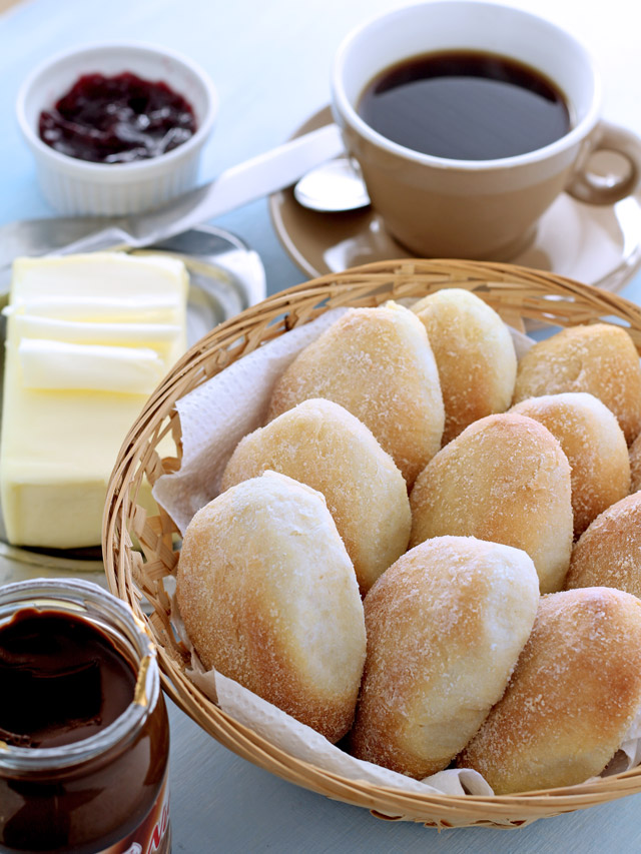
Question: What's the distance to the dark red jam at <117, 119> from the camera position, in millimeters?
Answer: 606 millimeters

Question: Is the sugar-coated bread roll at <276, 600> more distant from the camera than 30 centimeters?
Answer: yes

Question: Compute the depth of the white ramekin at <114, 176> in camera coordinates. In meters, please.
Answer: 0.591 meters

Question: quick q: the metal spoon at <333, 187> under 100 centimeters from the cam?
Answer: yes

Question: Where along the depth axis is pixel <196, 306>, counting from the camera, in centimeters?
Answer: 59.5 centimeters

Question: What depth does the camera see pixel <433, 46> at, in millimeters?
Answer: 594 millimeters

